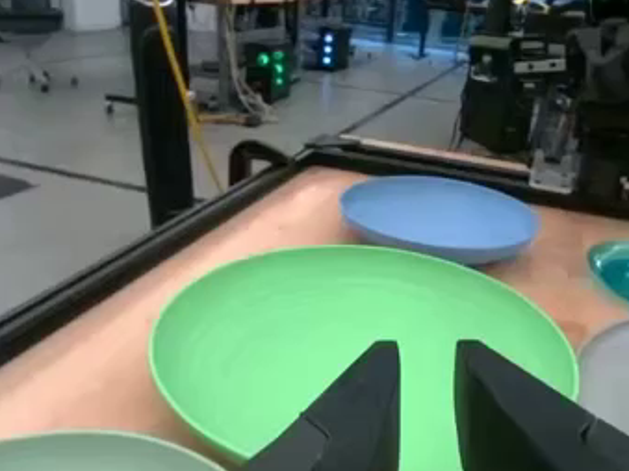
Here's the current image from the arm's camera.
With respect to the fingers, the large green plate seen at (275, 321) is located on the left.
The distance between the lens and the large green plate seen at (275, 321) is 0.405 metres.
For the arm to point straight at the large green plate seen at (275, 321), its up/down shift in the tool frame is 0.114 metres down.
